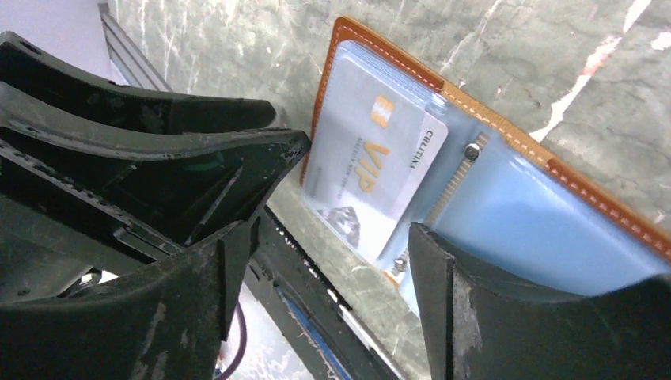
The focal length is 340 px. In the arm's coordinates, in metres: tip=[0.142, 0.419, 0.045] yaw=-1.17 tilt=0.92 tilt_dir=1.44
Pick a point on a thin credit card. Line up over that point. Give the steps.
Thin credit card: at (378, 142)
Where the gripper would land: (366, 213)
Error right in the picture ≈ 0.006 m
Error up in the picture ≈ 0.037 m
Picture right, in the arm's axes = (cos(yaw), sin(yaw)) = (cos(-1.17), sin(-1.17)) = (0.390, -0.921)
Picture up, in the arm's axes = (-sin(yaw), cos(yaw)) = (0.921, 0.390)
Move = error right · picture right + error up · picture up = 0.006 · (0.390, -0.921) + 0.037 · (0.921, 0.390) = (0.036, 0.009) m
New position = tip + move = (0.142, 0.419) + (0.036, 0.009) = (0.178, 0.428) m
Distance to move = √(0.036² + 0.009²) = 0.037 m
Lined up already (within 0.02 m)? 0.037 ≥ 0.02, so no
